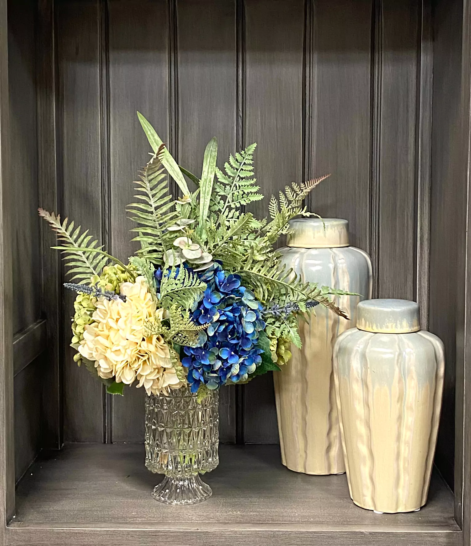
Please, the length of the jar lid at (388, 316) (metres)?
0.11

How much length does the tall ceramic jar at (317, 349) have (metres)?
0.47

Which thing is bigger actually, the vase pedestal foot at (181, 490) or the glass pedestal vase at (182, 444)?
glass pedestal vase

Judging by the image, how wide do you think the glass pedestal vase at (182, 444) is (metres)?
0.13

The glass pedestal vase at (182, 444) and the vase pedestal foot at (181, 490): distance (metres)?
0.08

